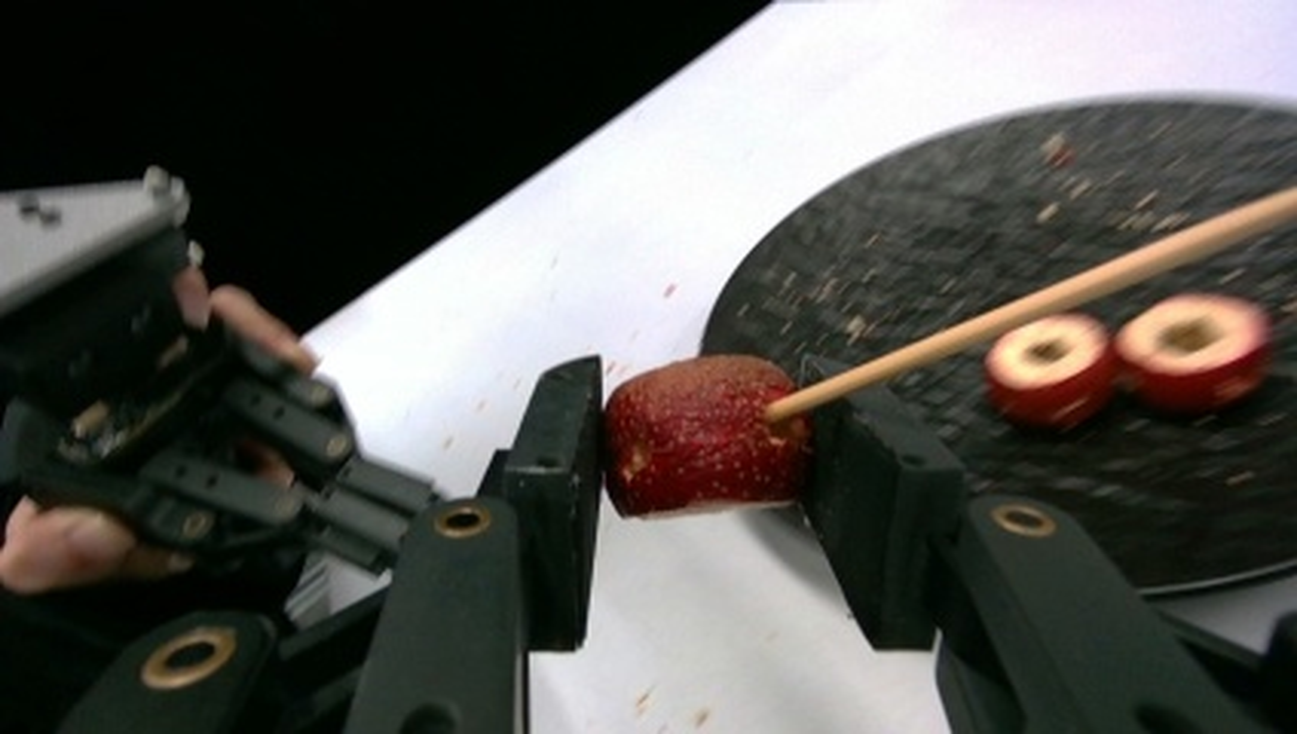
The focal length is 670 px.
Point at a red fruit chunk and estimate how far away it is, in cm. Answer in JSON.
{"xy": [698, 457], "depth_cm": 8.6}
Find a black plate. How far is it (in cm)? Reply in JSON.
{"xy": [1038, 191], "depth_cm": 24.4}
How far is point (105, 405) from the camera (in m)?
0.188
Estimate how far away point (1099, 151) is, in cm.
23.9
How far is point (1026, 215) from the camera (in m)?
0.241
